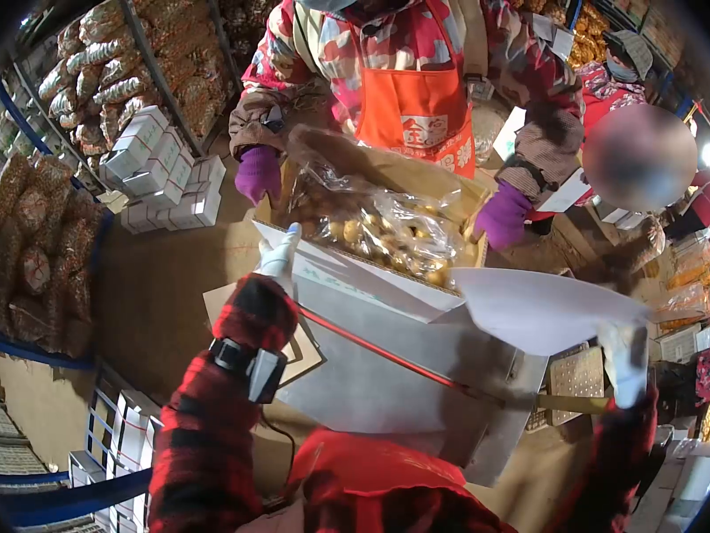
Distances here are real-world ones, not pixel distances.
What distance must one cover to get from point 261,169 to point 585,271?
102.46 inches

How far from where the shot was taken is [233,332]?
1.002 ft

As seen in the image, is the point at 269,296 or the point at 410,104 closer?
the point at 269,296

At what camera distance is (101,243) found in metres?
1.51

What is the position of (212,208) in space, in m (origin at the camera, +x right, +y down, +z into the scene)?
(-0.927, -0.391, 1.586)

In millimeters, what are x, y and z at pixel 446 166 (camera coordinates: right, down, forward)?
(211, -232, 575)

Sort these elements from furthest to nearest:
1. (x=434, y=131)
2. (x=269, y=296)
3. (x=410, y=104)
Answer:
(x=434, y=131), (x=410, y=104), (x=269, y=296)

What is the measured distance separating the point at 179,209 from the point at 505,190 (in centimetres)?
179.6

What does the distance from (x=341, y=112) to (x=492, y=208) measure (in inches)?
15.19

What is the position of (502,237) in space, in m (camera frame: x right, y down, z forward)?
(0.259, -0.054, 0.429)

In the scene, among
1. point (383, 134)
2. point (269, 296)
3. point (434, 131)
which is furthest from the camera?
point (383, 134)

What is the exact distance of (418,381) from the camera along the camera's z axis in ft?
2.07

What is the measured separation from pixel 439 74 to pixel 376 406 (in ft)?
2.31

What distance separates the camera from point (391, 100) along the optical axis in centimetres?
41.0

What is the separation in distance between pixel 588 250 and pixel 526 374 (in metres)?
2.25

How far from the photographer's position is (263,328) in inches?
12.22

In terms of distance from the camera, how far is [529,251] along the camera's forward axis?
1.66 meters

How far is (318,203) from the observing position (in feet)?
1.92

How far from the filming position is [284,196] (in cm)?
55.5

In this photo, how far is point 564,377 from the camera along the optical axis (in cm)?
92.7

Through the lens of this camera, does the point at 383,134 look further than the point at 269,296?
Yes

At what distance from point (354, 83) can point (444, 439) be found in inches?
31.88
